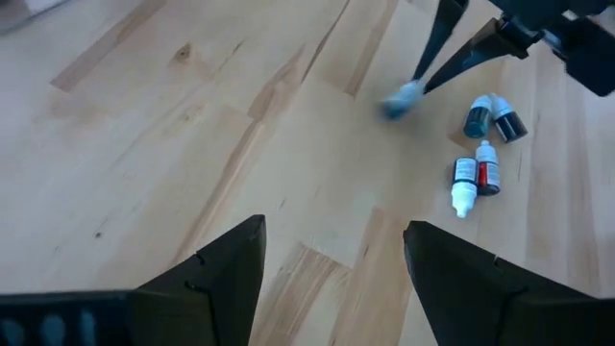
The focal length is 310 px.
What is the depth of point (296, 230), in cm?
19.9
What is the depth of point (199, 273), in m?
0.065
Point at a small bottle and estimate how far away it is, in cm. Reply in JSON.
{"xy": [466, 164], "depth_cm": 24.2}
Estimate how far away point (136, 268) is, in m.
0.165
